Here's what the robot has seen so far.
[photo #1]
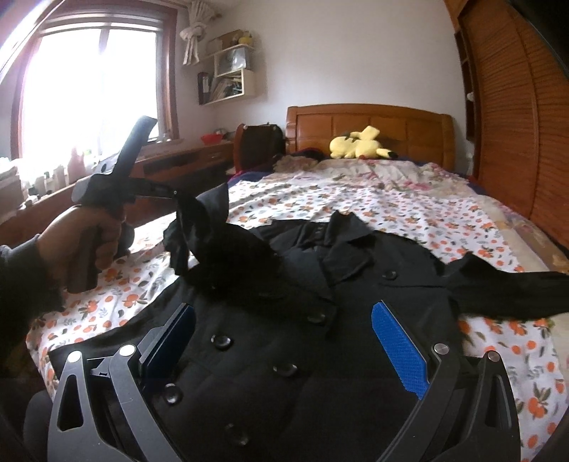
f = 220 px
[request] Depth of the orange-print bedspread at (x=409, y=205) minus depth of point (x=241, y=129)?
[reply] approx. -46.5 centimeters
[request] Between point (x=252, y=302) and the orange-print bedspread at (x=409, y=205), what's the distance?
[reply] approx. 66.3 centimeters
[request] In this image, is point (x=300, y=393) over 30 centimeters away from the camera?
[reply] no
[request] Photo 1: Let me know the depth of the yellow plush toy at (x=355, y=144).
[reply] approx. 145.2 centimeters
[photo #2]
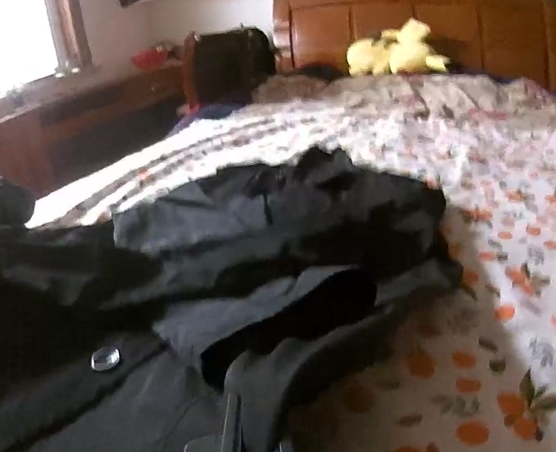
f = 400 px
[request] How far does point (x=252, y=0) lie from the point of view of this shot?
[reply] approx. 199.4 centimeters
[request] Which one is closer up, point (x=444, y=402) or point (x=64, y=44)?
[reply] point (x=444, y=402)
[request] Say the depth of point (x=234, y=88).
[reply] approx. 169.5 centimeters
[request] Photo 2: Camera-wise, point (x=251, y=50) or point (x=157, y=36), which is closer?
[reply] point (x=251, y=50)
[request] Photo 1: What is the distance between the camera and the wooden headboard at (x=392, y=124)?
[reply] approx. 142.2 centimeters
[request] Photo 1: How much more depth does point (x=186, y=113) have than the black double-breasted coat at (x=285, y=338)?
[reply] approx. 144.8 centimeters
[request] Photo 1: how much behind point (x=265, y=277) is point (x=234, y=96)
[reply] approx. 131.2 centimeters
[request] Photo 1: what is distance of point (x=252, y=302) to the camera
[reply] approx. 31.7 centimeters
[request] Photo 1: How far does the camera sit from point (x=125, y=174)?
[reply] approx. 18.4 centimeters
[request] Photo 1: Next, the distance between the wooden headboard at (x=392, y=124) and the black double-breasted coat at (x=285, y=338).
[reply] approx. 179.1 centimeters
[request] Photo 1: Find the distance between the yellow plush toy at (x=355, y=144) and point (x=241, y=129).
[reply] approx. 84.3 centimeters
